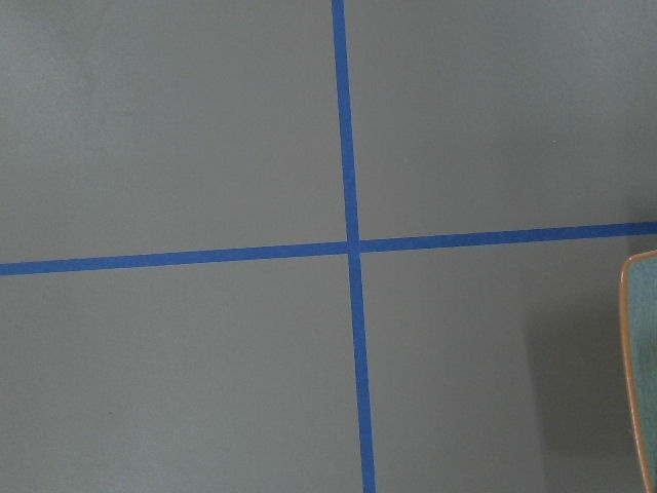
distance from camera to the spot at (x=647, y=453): 12.4 in
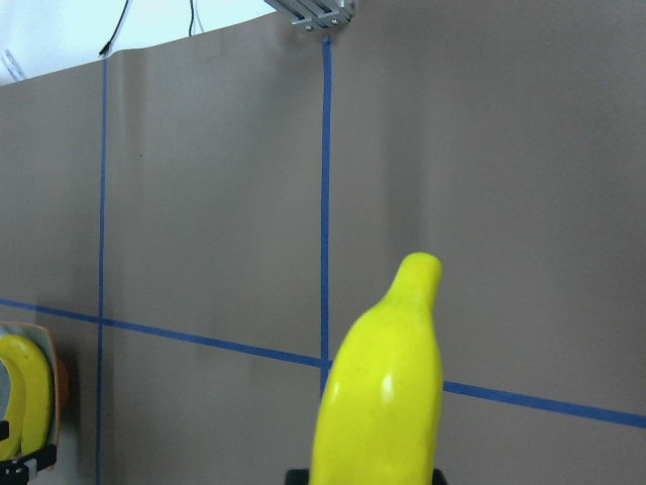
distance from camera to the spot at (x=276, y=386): 22.3 in
